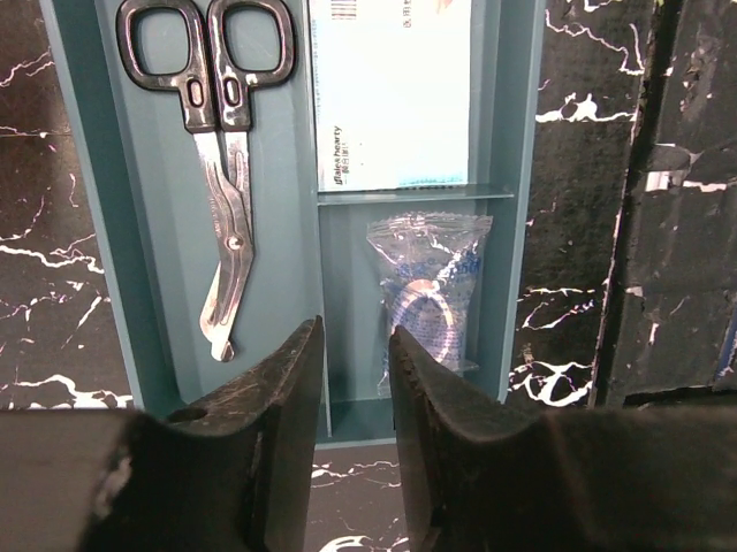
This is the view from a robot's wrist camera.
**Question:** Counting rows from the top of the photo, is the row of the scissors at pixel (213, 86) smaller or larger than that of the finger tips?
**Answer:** smaller

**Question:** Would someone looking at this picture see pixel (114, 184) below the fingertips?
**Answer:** no

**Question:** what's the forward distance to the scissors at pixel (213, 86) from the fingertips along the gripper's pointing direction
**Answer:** 7.9 cm

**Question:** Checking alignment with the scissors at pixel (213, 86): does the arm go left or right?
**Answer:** left

